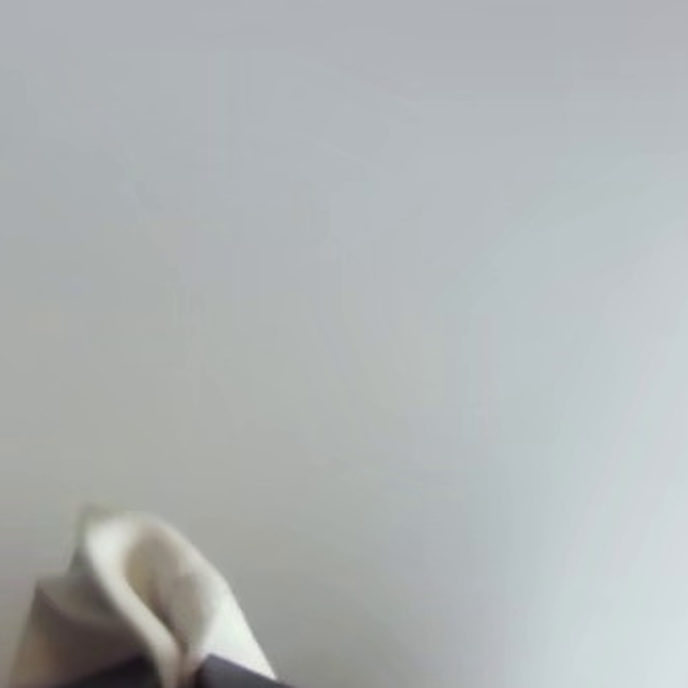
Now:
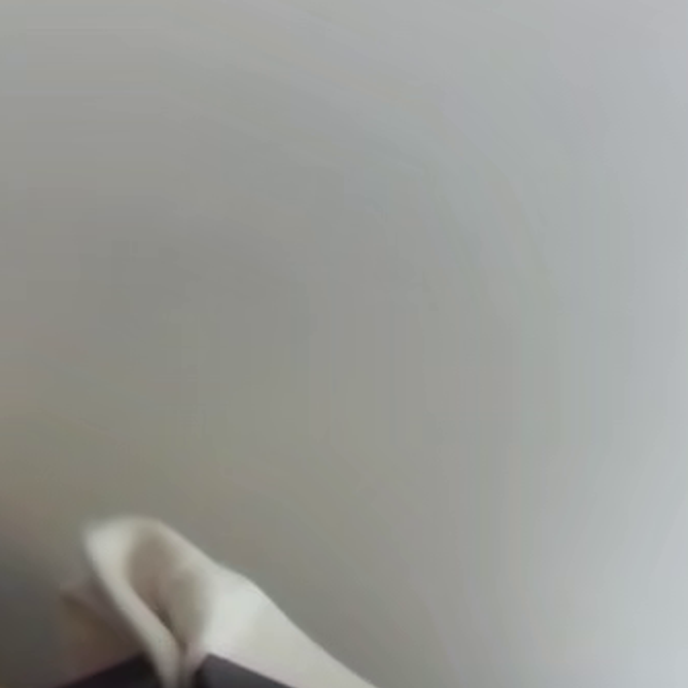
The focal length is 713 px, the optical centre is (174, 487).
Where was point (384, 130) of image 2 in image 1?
out of view
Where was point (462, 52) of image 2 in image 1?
[32, 530]
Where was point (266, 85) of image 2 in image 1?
out of view
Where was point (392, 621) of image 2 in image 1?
out of view
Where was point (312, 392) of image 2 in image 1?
out of view
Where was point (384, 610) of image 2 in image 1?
out of view
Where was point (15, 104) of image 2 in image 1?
out of view
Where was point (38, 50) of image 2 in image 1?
out of view
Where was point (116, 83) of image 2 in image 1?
out of view
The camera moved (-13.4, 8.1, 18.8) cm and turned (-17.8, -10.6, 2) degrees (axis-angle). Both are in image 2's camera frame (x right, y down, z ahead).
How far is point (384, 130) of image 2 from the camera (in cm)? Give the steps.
Match in image 1: out of view, so can't triangulate
Estimated depth ≈ 26.6 cm
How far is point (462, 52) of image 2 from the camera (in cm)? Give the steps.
Match in image 1: (32, 530)
Lens distortion: too large to triangulate
Estimated depth ≈ 24.9 cm
